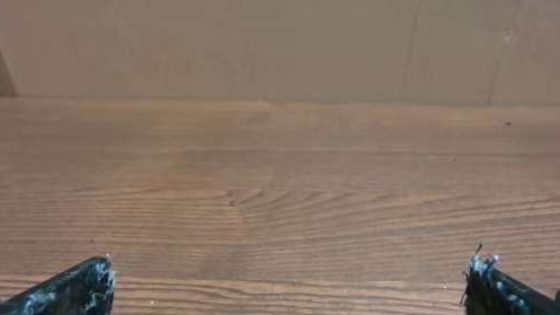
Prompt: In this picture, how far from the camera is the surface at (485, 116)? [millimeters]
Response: 560 millimetres

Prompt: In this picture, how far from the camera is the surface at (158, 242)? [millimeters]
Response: 342 millimetres

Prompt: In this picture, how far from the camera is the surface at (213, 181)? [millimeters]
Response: 424 millimetres

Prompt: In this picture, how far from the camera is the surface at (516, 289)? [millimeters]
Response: 76 millimetres

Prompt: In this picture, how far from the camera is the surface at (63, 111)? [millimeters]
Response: 601 millimetres

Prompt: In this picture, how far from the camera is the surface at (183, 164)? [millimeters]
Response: 456 millimetres

